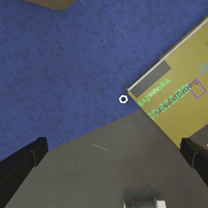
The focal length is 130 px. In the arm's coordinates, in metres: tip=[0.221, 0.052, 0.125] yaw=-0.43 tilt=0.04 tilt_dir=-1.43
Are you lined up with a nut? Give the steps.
Nut: at (123, 101)
Where the gripper would land: (112, 109)
Offset right in the image ≈ 0.014 m
Offset up in the image ≈ 0.012 m
Image right, in the arm's axes = (cos(yaw), sin(yaw)) = (cos(-0.43), sin(-0.43)) = (0.909, -0.417)
Image up, in the arm's axes = (-sin(yaw), cos(yaw)) = (0.417, 0.909)
Move = offset right × image right + offset up × image up = 0.014 × (0.909, -0.417) + 0.012 × (0.417, 0.909) = (0.018, 0.005) m
New position = tip + move = (0.221, 0.052) + (0.018, 0.005) = (0.239, 0.057) m
Distance to move = √(0.018² + 0.005²) = 0.019 m
Lined up (within 0.02 m)? 0.019 < 0.02, so yes
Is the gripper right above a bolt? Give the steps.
Bolt: at (147, 204)
Where the gripper would land: (112, 109)
Offset right in the image ≈ 0.059 m
Offset up in the image ≈ -0.168 m
Image right, in the arm's axes = (cos(yaw), sin(yaw)) = (cos(-0.43), sin(-0.43)) = (0.909, -0.417)
Image up, in the arm's axes = (-sin(yaw), cos(yaw)) = (0.417, 0.909)
Move = offset right × image right + offset up × image up = 0.059 × (0.909, -0.417) + (-0.168) × (0.417, 0.909) = (-0.016, -0.177) m
New position = tip + move = (0.221, 0.052) + (-0.016, -0.177) = (0.205, -0.125) m
Distance to move = √((-0.016)² + (-0.177)²) = 0.178 m
Lined up (within 0.02 m)? 0.178 ≥ 0.02, so no
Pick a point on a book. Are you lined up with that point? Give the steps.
Book: at (204, 83)
Where the gripper would land: (112, 109)
Offset right in the image ≈ 0.101 m
Offset up in the image ≈ 0.037 m
Image right, in the arm's axes = (cos(yaw), sin(yaw)) = (cos(-0.43), sin(-0.43)) = (0.909, -0.417)
Image up, in the arm's axes = (-sin(yaw), cos(yaw)) = (0.417, 0.909)
Move = offset right × image right + offset up × image up = 0.101 × (0.909, -0.417) + 0.037 × (0.417, 0.909) = (0.107, -0.008) m
New position = tip + move = (0.221, 0.052) + (0.107, -0.008) = (0.328, 0.044) m
Distance to move = √(0.107² + (-0.008)²) = 0.107 m
Lined up (within 0.02 m)? 0.107 ≥ 0.02, so no
